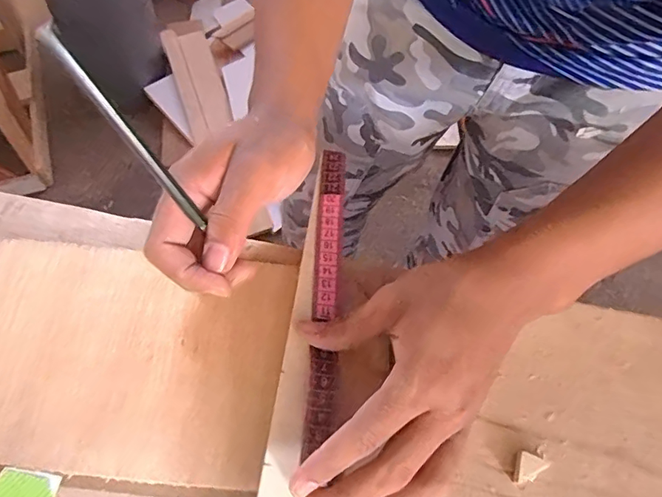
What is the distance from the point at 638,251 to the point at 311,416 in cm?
21.0

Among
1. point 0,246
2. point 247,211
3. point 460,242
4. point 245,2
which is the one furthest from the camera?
point 245,2

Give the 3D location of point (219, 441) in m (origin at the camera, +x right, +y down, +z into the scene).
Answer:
(-0.067, 0.115, 0.285)

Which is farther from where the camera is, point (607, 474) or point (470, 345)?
point (607, 474)

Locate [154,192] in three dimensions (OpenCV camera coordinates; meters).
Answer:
(-0.509, -0.160, 1.343)

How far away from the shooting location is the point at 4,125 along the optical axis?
3.983 ft

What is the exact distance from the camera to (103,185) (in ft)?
4.345

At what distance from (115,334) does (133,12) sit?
1385mm

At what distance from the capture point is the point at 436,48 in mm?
464

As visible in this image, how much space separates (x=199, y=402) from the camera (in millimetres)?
295

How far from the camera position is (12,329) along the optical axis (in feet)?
1.005

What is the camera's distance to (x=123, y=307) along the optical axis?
1.045 ft

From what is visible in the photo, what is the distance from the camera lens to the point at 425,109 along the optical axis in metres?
0.531

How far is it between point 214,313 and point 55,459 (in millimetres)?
122

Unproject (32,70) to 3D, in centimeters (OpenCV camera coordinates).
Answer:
(-88.3, -52.6, 136.0)

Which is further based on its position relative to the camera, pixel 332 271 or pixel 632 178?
pixel 332 271

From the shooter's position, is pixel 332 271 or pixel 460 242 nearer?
pixel 332 271

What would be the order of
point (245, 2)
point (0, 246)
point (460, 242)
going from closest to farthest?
point (0, 246) → point (460, 242) → point (245, 2)

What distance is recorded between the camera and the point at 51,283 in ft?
1.066

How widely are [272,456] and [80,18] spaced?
1.337 m

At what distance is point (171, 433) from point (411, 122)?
1.341ft

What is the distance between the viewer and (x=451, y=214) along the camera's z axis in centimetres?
64.8

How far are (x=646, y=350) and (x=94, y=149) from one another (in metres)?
1.398
